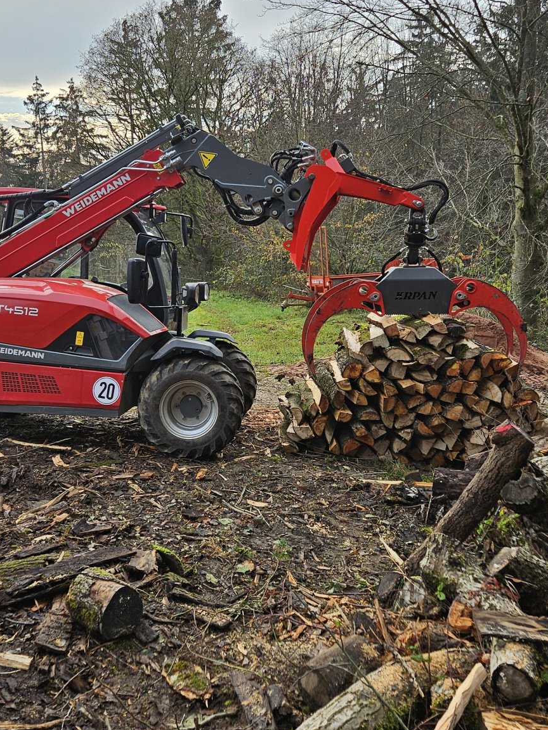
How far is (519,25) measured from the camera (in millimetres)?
8516

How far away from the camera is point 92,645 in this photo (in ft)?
10.2

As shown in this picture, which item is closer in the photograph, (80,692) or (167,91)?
(80,692)

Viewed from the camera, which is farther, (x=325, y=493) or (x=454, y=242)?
(x=454, y=242)

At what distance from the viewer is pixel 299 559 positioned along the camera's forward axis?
4115 millimetres

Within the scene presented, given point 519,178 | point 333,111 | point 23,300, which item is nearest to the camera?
point 23,300

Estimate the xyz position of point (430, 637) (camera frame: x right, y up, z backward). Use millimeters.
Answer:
(651, -1135, -2858)

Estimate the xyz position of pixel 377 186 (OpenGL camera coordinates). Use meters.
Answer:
(0.98, 1.69, -6.04)

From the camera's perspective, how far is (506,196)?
12033 millimetres

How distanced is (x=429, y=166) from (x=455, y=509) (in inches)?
450

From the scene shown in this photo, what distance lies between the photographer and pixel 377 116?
16847 mm

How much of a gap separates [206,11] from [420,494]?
22.3 metres

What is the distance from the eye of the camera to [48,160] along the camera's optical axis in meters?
27.9

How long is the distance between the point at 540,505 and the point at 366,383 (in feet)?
8.53

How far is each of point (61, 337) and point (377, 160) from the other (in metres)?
12.3

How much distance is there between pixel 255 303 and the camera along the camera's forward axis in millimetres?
19876

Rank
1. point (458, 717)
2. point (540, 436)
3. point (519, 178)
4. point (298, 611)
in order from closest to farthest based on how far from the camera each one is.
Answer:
1. point (458, 717)
2. point (298, 611)
3. point (540, 436)
4. point (519, 178)

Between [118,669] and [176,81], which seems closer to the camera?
[118,669]

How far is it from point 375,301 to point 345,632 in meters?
3.73

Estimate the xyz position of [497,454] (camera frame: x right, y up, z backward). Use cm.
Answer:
(118, -46, -353)

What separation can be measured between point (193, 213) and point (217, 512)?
65.7 feet

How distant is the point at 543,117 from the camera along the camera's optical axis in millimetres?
11374

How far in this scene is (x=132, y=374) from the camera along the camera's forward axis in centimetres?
590
